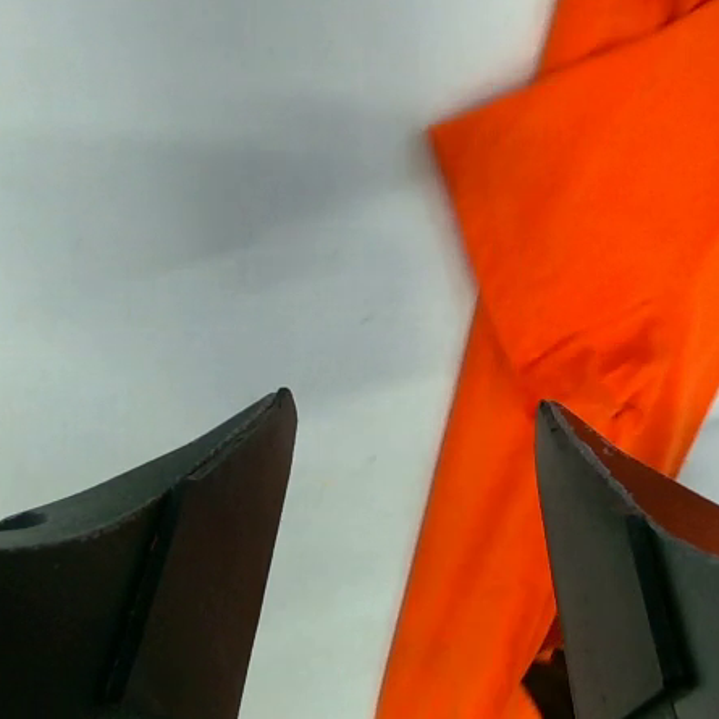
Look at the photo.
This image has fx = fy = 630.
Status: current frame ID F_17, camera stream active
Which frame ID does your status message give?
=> The frame ID is F_17.
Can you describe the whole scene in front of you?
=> A vivid orange cloth, folded over itself in places, runs down the right side of the view. It rests on a plain whitish surface with a soft shadow across it. My two dark gripper fingers reach in from the bottom corners, and the right one overlaps the cloth.
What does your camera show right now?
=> A bright orange piece of fabric lies on a pale, whitish surface, with two dark gripper fingers in the foreground.
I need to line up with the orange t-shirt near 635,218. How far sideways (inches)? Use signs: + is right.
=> 3.4
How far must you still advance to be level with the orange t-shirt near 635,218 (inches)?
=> 5.0
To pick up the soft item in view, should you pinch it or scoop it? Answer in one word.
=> Pinch
